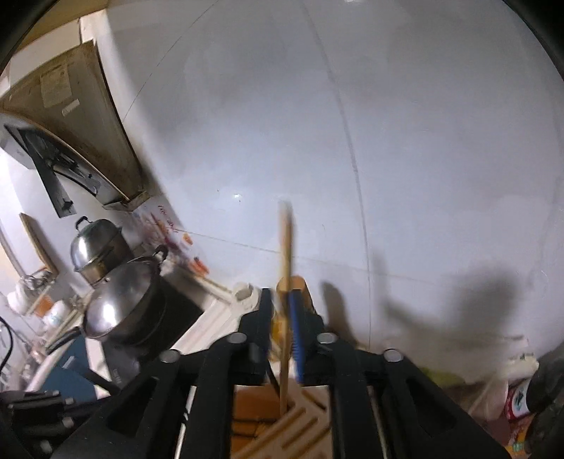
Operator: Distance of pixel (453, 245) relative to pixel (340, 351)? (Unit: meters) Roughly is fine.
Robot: 0.12 m.
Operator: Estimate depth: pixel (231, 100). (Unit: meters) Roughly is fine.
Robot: 0.15 m.
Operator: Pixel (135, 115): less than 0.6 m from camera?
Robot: Yes.
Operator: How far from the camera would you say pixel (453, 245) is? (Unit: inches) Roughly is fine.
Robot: 5 in.
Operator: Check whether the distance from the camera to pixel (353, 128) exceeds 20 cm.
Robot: No.
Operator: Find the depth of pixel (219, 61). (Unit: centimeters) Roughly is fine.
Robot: 12 cm.
